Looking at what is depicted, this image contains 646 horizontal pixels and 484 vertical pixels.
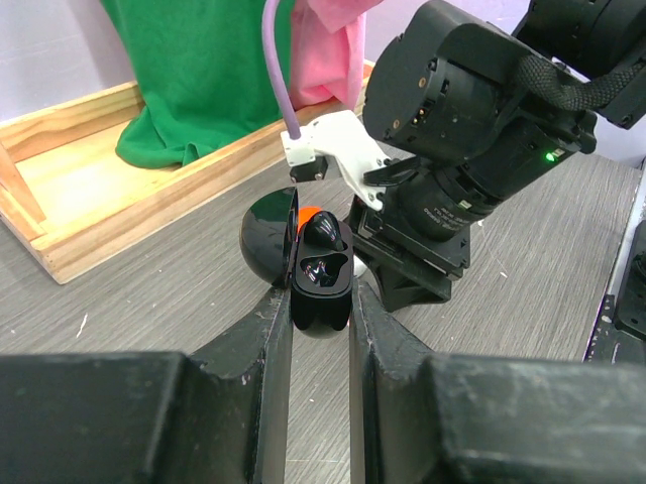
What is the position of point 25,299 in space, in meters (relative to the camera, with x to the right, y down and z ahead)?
(-0.275, 0.052, 0.362)

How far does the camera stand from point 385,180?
0.878 feet

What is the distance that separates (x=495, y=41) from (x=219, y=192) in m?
0.37

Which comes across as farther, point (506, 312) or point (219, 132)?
point (219, 132)

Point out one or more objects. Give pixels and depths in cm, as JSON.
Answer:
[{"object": "black bud", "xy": [323, 230], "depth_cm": 14.0}, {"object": "open black charging case", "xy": [321, 292], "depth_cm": 12.2}]

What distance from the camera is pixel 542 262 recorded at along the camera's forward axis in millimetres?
446

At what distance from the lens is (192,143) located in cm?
47.6

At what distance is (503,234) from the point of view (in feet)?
1.55

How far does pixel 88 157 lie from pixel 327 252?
1.627ft

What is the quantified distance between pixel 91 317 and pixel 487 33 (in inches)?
14.62

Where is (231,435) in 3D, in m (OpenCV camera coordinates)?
(-0.013, 0.028, 0.057)

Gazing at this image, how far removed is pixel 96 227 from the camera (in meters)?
0.37

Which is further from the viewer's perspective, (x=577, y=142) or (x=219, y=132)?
(x=219, y=132)

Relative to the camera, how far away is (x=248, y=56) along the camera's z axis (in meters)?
0.45

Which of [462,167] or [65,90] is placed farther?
[65,90]

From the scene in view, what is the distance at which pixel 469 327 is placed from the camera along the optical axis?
379 millimetres

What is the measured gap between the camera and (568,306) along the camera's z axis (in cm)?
40.5

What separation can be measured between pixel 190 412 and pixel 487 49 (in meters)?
0.19
